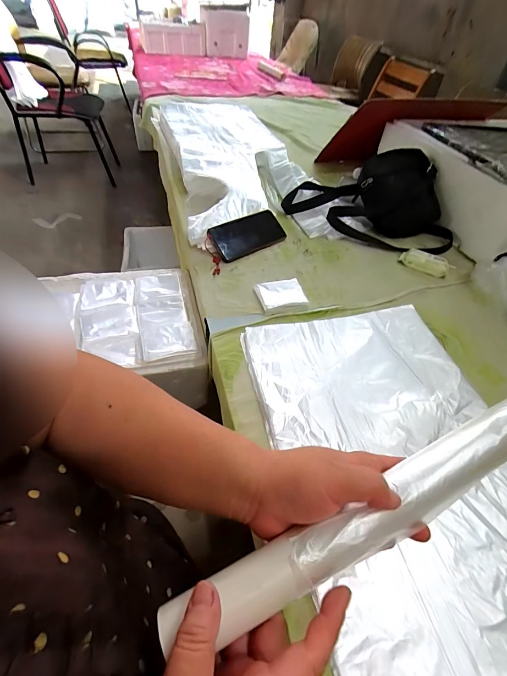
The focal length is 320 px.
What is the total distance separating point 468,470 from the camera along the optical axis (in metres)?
0.271

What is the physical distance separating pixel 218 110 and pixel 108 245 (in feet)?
2.833

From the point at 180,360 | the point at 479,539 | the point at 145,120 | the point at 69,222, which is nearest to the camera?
the point at 479,539

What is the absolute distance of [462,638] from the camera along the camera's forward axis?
0.284 m

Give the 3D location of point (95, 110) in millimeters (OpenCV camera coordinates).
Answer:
(-1078, -1555, 2210)

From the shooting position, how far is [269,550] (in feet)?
0.793

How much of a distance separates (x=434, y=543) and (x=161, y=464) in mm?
287

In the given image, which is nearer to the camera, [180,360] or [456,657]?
[456,657]

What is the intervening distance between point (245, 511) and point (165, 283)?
0.477 meters

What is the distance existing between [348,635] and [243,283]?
492 millimetres

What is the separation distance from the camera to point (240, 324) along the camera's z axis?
0.526 meters

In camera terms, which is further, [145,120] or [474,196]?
[145,120]

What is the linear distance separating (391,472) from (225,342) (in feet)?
0.979

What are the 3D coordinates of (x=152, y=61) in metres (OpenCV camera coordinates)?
(-0.558, -1.527, 1.786)

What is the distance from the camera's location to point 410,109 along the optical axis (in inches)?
30.16

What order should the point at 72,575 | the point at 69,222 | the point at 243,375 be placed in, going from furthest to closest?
the point at 69,222, the point at 243,375, the point at 72,575

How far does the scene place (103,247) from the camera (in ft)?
5.478

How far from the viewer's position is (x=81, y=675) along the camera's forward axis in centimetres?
16.8

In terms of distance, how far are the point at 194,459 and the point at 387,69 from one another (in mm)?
2356

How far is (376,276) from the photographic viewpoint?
2.058 ft

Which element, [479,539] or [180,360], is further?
[180,360]

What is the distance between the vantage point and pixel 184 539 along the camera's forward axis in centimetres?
40.4

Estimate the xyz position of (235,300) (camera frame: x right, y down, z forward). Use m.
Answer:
(-0.031, -0.065, 0.568)
